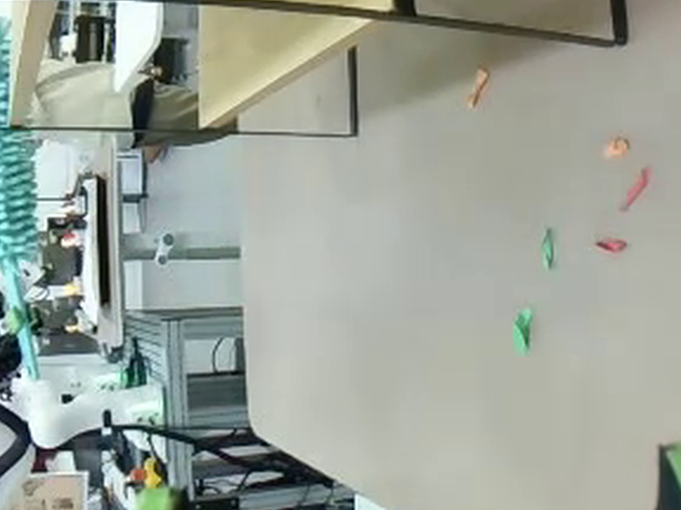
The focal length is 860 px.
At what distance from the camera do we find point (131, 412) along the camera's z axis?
2460mm

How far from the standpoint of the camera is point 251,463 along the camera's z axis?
2551 millimetres

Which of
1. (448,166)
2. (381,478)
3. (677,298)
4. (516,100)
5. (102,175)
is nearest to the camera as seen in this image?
(677,298)

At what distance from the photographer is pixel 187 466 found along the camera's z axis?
2350 millimetres

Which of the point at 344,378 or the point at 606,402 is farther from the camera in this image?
the point at 344,378

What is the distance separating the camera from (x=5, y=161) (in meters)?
0.870

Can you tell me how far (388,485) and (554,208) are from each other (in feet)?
1.230

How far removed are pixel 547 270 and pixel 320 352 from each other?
0.436 meters

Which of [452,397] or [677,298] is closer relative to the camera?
[677,298]

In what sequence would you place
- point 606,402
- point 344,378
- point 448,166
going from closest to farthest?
point 606,402 < point 448,166 < point 344,378

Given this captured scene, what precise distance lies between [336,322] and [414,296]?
18.2 centimetres

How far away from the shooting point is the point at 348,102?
34.21 inches

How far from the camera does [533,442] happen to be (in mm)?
597

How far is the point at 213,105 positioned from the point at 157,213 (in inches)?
164.26

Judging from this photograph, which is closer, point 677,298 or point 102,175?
point 677,298

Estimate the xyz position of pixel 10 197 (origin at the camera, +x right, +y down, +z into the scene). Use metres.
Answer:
(-0.360, -0.060, 0.878)

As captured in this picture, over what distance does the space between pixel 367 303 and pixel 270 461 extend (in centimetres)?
193.2

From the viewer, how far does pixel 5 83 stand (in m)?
0.853

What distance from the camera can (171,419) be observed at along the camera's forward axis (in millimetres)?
2352

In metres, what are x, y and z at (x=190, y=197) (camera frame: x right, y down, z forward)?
(-0.806, -0.306, 4.501)

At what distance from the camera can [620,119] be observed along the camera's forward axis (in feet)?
1.638

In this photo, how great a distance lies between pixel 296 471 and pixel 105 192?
3.418 feet

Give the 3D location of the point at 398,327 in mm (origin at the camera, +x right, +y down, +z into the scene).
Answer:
(53, 67, 785)
